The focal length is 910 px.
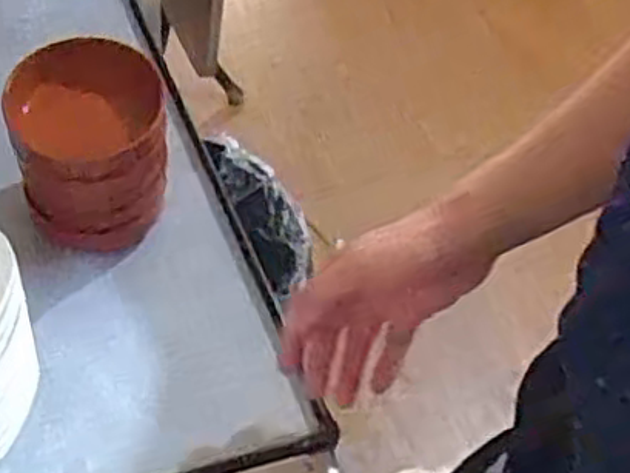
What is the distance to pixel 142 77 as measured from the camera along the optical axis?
0.667 m

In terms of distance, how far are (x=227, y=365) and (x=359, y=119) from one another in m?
1.555

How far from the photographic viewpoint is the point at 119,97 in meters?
0.656

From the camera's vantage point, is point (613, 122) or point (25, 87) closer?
point (613, 122)

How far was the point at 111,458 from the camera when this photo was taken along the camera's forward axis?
620mm

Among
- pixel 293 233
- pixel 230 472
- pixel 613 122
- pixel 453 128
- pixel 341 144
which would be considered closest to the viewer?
pixel 613 122

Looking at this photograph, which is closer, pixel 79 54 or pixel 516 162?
pixel 516 162

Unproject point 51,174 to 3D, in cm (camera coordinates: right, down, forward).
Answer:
(-18.3, -4.2, 62.3)

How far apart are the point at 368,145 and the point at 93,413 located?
5.298 feet

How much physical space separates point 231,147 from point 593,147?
34.89 inches

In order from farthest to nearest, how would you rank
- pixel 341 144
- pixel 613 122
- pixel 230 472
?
pixel 341 144 > pixel 230 472 > pixel 613 122

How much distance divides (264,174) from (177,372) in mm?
703

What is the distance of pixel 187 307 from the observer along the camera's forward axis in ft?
2.258

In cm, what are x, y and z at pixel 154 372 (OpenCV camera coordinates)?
(-11.5, 9.8, 66.2)

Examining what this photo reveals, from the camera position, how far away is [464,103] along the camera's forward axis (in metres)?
2.513

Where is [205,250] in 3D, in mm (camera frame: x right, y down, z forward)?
(-82, 11, 696)

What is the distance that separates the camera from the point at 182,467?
24.61 inches

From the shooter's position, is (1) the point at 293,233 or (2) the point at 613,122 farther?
(1) the point at 293,233

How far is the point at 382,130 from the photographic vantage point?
2203 millimetres

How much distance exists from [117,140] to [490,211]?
25.3cm

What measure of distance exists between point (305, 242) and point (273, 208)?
6.8cm

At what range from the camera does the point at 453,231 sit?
1.788 ft

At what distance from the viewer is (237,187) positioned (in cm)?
132.5
